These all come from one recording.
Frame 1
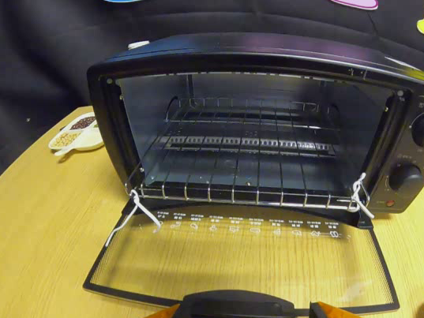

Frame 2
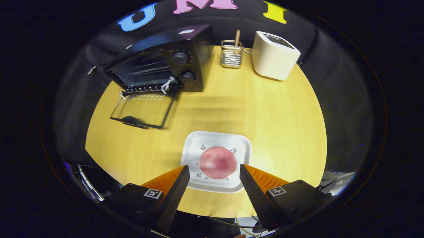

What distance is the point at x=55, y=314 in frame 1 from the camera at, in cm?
Around 19.3 cm
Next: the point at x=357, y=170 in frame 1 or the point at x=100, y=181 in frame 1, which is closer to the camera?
The point at x=357, y=170 in frame 1
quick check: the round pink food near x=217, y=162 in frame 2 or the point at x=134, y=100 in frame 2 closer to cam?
The round pink food near x=217, y=162 in frame 2
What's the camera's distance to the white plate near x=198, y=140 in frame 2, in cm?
Around 25.8 cm
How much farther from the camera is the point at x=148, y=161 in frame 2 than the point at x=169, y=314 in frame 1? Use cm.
13.0 cm
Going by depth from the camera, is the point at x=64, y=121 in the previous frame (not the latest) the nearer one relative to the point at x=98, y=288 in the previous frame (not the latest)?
Nope
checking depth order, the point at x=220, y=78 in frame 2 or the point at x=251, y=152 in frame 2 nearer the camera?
The point at x=251, y=152 in frame 2
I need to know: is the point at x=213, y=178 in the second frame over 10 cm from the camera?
Yep
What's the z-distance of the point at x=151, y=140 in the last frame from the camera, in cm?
Around 27.5 cm
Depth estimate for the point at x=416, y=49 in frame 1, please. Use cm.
Around 53.6 cm
